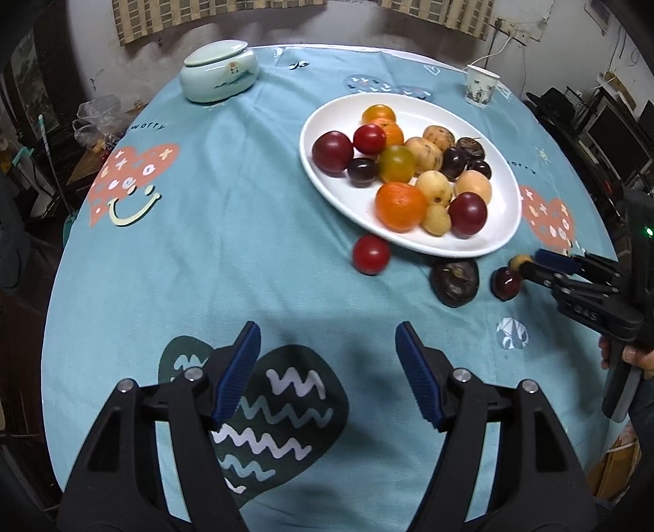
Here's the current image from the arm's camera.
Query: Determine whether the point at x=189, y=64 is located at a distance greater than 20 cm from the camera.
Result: yes
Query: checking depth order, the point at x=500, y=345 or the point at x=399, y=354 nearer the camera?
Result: the point at x=399, y=354
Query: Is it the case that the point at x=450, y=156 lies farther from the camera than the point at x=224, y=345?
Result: yes
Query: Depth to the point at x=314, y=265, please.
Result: ~20.1 cm
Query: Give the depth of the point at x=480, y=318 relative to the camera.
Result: ~18.9 cm
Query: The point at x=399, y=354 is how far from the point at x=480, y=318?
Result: ~13.0 cm
